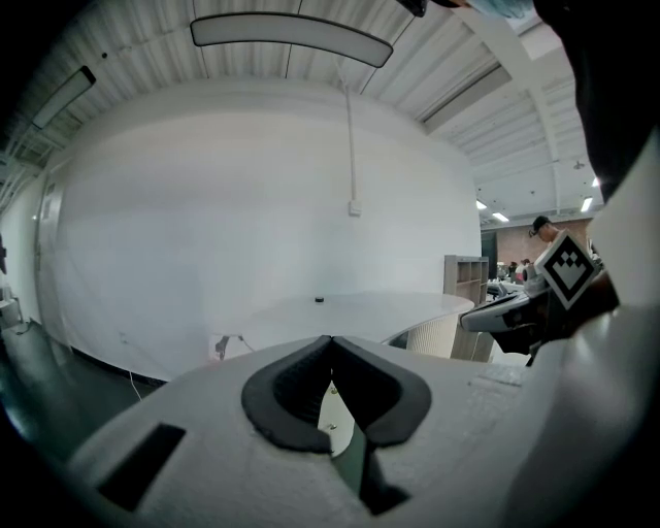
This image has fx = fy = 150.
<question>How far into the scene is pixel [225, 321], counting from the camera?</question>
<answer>78.0 cm</answer>
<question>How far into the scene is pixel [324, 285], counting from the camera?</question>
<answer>96.9 cm</answer>
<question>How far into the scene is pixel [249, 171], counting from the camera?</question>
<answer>82.2 cm</answer>
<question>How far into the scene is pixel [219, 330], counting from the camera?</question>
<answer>76.3 cm</answer>
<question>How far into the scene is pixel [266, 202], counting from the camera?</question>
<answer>86.1 cm</answer>
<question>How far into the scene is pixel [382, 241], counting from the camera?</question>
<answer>112.0 cm</answer>
